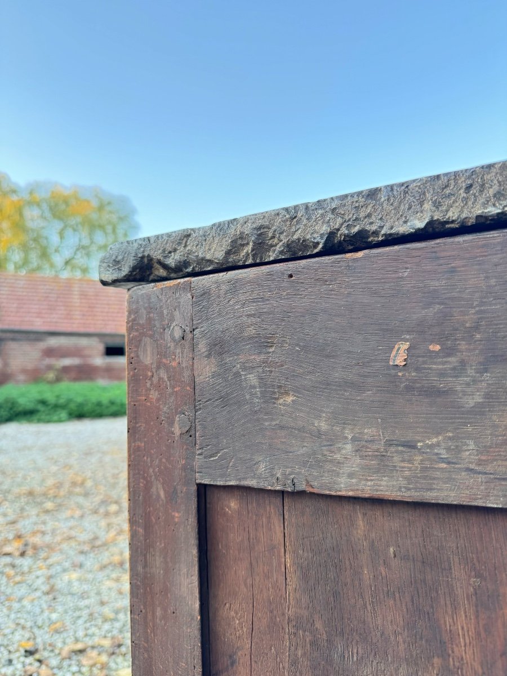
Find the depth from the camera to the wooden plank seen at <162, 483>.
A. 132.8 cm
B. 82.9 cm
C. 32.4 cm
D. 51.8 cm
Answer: D. 51.8 cm
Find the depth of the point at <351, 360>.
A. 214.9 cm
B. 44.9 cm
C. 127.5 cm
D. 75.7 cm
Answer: B. 44.9 cm
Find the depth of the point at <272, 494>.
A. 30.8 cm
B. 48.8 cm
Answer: B. 48.8 cm
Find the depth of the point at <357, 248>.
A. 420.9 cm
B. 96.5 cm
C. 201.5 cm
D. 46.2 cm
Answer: D. 46.2 cm
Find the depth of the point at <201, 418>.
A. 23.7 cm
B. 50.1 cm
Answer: B. 50.1 cm
